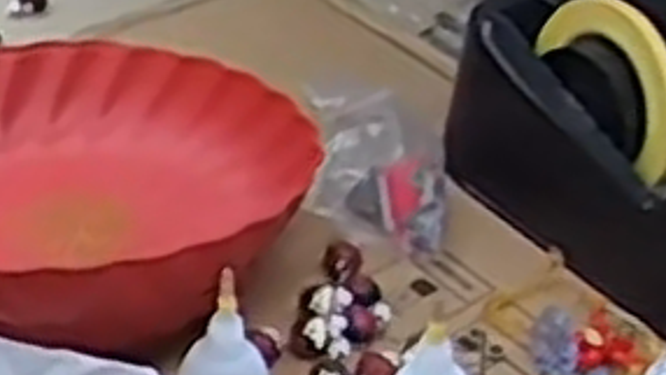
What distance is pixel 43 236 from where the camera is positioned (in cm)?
73.7

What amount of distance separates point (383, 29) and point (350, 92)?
18.4cm

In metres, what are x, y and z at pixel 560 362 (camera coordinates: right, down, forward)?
(0.112, 0.087, 0.724)

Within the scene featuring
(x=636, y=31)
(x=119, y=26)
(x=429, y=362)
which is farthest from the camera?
(x=119, y=26)

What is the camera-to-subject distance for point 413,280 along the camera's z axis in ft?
2.584

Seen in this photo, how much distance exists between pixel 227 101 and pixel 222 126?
14mm

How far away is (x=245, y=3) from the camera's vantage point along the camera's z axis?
3.235 ft

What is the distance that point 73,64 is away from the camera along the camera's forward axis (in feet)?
2.718

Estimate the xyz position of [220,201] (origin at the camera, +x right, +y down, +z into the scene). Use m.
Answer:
(-0.061, 0.007, 0.776)

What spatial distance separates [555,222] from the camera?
2.618 feet

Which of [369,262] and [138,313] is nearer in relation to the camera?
[138,313]

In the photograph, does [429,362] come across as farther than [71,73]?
No

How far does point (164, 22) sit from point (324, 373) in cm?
34.1

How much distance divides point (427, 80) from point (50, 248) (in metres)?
0.317

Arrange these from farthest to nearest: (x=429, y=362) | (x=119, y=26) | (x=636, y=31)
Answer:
(x=119, y=26)
(x=636, y=31)
(x=429, y=362)

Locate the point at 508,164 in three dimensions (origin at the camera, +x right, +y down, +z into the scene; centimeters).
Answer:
(9.7, -1.3, 81.6)

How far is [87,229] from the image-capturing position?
0.741 m

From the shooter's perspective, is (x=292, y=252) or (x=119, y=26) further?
(x=119, y=26)

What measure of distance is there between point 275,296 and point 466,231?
0.111 metres

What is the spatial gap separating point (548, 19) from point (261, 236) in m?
0.238

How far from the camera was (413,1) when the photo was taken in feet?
3.345

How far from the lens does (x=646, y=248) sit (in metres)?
0.759

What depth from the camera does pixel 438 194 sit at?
2.620ft
